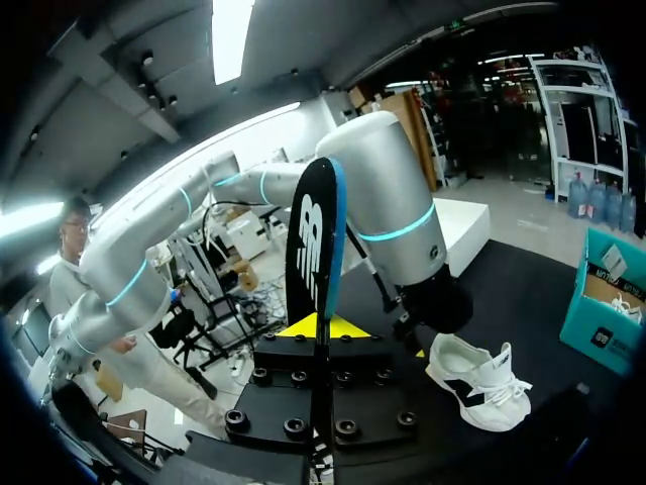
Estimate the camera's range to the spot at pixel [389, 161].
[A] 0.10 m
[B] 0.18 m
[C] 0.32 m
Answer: B
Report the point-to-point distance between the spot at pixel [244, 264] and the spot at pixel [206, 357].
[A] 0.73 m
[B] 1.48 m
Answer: B
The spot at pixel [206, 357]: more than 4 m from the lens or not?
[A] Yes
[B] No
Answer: B
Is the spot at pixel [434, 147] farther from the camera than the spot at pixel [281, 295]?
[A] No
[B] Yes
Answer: B
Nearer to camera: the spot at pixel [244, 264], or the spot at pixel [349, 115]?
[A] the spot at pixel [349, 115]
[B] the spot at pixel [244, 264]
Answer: B
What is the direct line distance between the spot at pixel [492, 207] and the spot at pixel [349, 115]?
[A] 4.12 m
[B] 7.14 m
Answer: A
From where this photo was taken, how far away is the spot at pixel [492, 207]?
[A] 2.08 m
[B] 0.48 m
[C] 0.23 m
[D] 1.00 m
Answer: A
